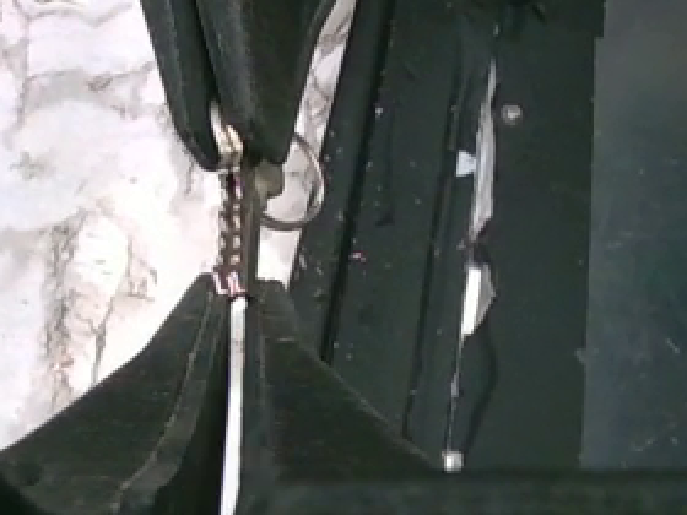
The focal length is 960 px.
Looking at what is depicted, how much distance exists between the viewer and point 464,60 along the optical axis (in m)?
0.548

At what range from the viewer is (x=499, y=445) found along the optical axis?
45.7cm

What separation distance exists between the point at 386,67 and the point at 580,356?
0.189 m

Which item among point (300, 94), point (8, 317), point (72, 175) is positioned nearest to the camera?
point (300, 94)

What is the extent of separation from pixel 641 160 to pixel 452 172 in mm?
109

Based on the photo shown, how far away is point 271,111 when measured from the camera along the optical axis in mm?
151

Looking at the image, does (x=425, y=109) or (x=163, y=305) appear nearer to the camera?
(x=163, y=305)

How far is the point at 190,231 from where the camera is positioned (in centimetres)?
47.6

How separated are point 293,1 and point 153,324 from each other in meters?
0.310

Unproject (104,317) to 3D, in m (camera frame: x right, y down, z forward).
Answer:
(-0.113, 0.028, 0.450)

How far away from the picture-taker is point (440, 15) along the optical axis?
0.560m

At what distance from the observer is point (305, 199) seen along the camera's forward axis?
1.626 ft

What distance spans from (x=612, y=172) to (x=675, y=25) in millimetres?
121

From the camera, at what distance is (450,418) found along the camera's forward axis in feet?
1.505

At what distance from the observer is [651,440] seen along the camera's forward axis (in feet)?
1.548

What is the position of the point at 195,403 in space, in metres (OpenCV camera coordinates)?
(-0.015, 0.014, 0.096)

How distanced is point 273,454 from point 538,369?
1.342 feet

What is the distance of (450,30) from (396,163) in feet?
0.321

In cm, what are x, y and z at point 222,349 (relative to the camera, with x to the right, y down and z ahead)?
(-1.5, 1.1, 11.5)

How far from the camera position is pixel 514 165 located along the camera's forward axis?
1.716 feet

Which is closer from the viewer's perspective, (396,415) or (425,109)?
(396,415)

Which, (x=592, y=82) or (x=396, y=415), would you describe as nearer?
(x=396, y=415)

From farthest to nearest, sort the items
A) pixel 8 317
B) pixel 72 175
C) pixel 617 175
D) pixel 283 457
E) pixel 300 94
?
1. pixel 617 175
2. pixel 72 175
3. pixel 8 317
4. pixel 300 94
5. pixel 283 457
